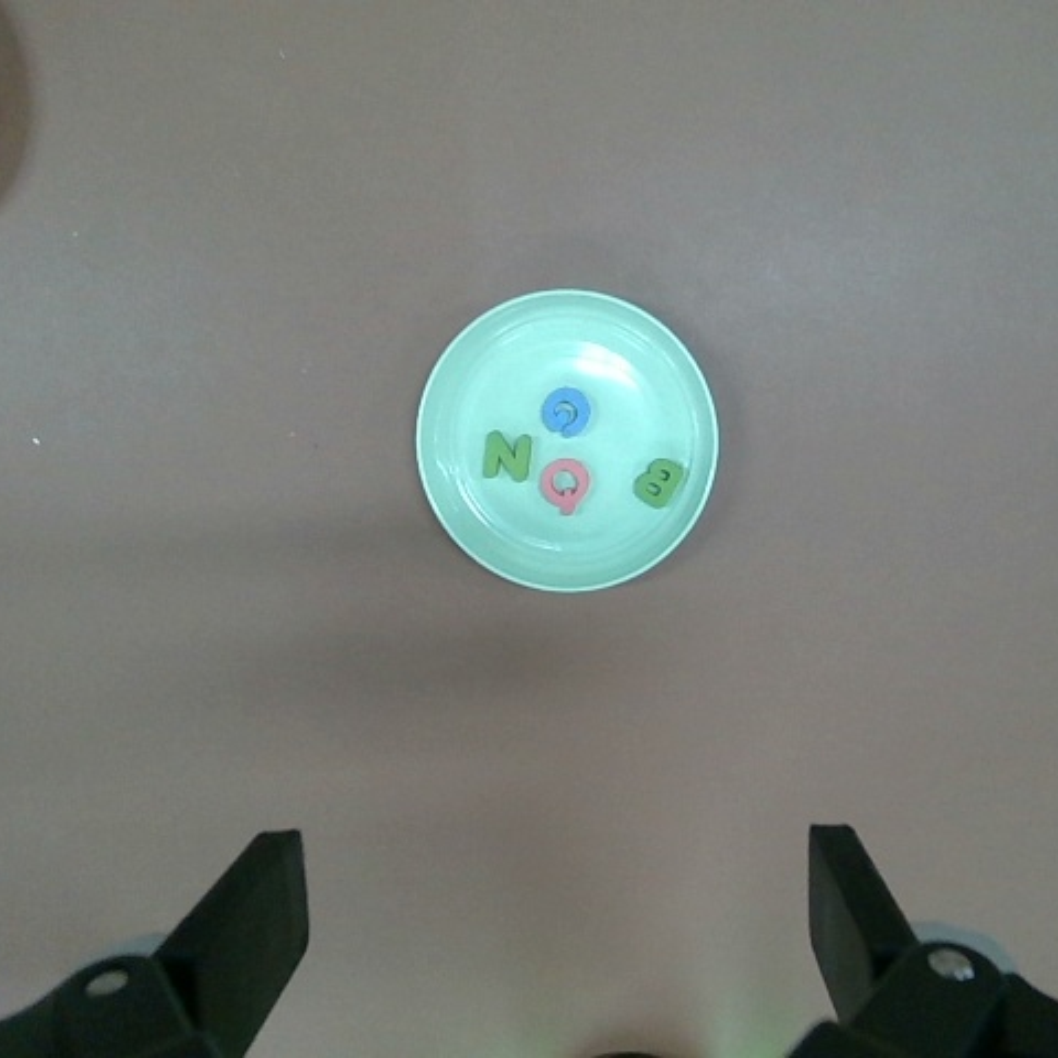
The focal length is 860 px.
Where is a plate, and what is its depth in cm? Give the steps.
Pixel: (567, 417)
Edges: (417, 441), (717, 441)
Span in pixels = 717 − 417 = 300 px
Physical span ≈ 19.8 cm
Distance from the camera = focal length × physical span ÷ span in pixels = 860 × 19.8 ÷ 300 = 56.8 cm
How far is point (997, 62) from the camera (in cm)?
53.8
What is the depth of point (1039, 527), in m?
0.588
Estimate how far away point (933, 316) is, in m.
0.565
